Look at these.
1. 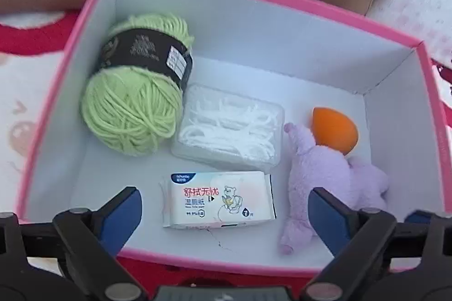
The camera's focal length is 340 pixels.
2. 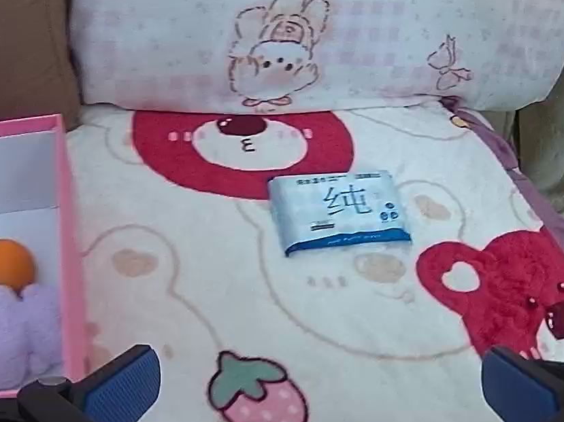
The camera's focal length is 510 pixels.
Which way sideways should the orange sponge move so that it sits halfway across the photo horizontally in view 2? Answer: right
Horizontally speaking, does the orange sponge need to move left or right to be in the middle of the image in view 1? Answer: left
